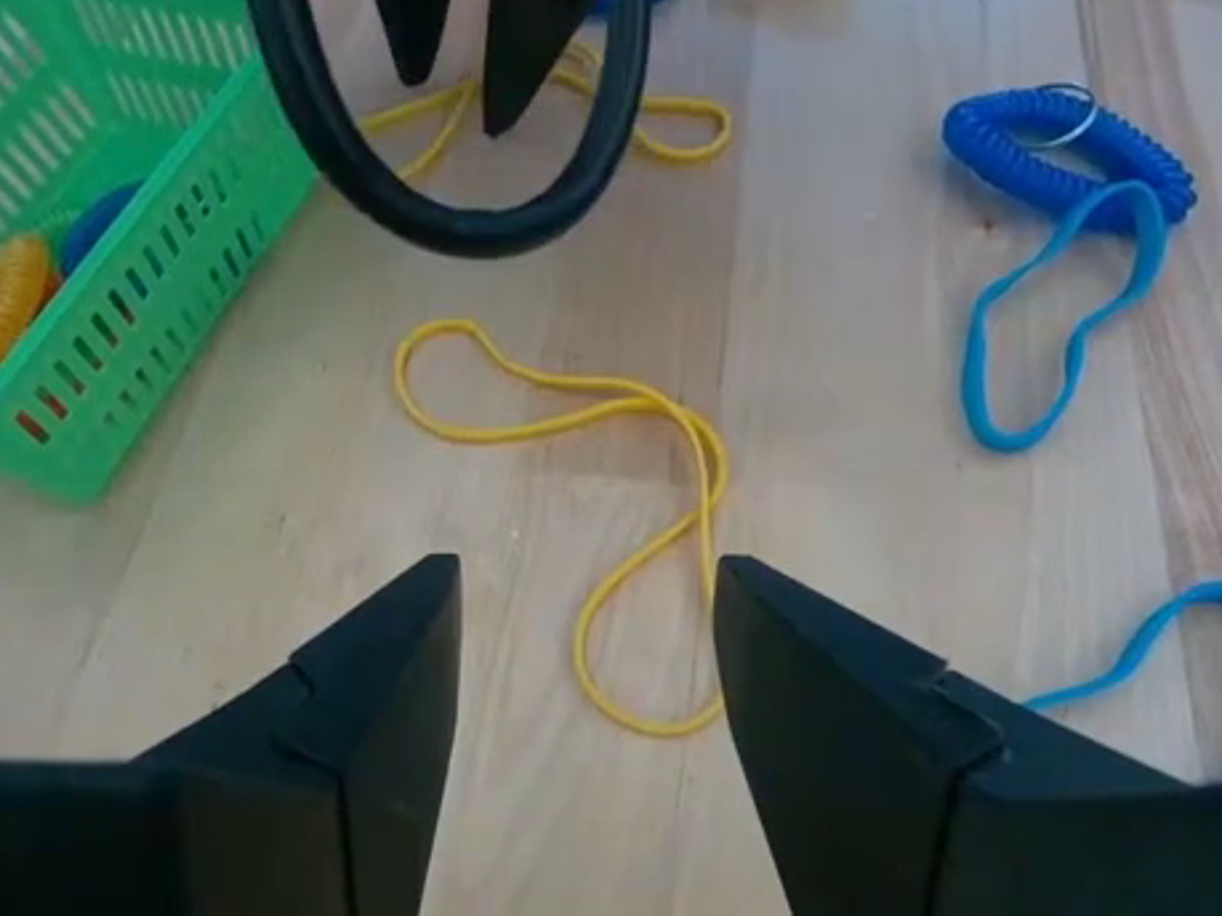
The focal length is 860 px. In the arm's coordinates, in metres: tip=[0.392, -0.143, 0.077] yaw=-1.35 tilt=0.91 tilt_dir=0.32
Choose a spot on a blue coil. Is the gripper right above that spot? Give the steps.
Blue coil: at (1039, 113)
Where the gripper would land: (605, 745)
Offset right in the picture ≈ 0.126 m
Offset up in the picture ≈ 0.155 m
Picture right, in the arm's axes = (cos(yaw), sin(yaw)) = (cos(-1.35), sin(-1.35)) = (0.219, -0.976)
Picture up, in the arm's axes = (-sin(yaw), cos(yaw)) = (0.976, 0.219)
Move = offset right · picture right + offset up · picture up = 0.126 · (0.219, -0.976) + 0.155 · (0.976, 0.219) = (0.179, -0.089) m
Goal = tip + move = (0.392, -0.143) + (0.179, -0.089) = (0.571, -0.232) m
Length of the move = √(0.179² + (-0.089)²) = 0.200 m
Lined up (within 0.02 m)? 0.200 ≥ 0.02, so no
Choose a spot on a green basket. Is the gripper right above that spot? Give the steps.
Green basket: at (75, 89)
Where the gripper would land: (605, 745)
Offset right in the picture ≈ -0.161 m
Offset up in the picture ≈ 0.207 m
Picture right, in the arm's axes = (cos(yaw), sin(yaw)) = (cos(-1.35), sin(-1.35)) = (0.219, -0.976)
Picture up, in the arm's axes = (-sin(yaw), cos(yaw)) = (0.976, 0.219)
Move = offset right · picture right + offset up · picture up = -0.161 · (0.219, -0.976) + 0.207 · (0.976, 0.219) = (0.167, 0.202) m
Goal = tip + move = (0.392, -0.143) + (0.167, 0.202) = (0.559, 0.059) m
Length of the move = √(0.167² + 0.202²) = 0.262 m
Lined up (within 0.02 m)? 0.262 ≥ 0.02, so no
